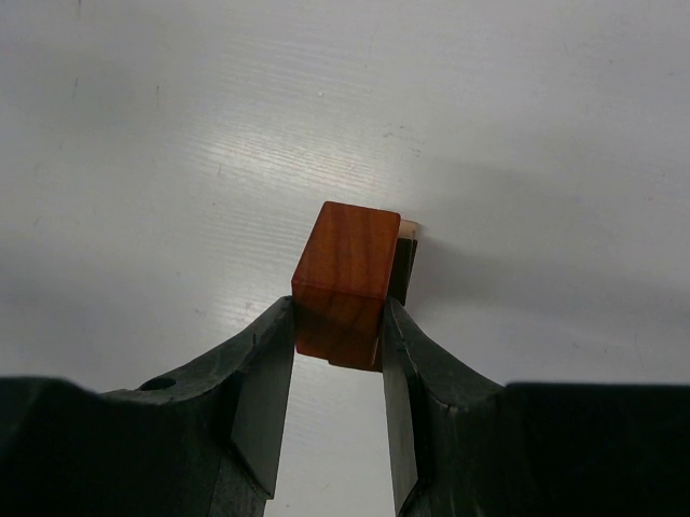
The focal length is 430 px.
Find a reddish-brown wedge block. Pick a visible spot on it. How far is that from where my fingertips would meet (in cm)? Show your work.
Where the fingertips would meet: pixel (338, 309), depth ≈ 14.9 cm
Reddish-brown wedge block: pixel (341, 277), depth ≈ 13.3 cm
Forward = object depth - fingertip depth = 13.3 - 14.9 = -1.6 cm
Right of the fingertips ≈ 0.1 cm
Down from the fingertips ≈ -1.2 cm
Straight-line distance = √(forward² + right² + down²) = √((-1.6)² + 0.1² + (-1.2)²) = 2.0 cm
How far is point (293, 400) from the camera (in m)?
0.289
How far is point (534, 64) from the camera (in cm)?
25.1
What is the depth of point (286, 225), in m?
0.282
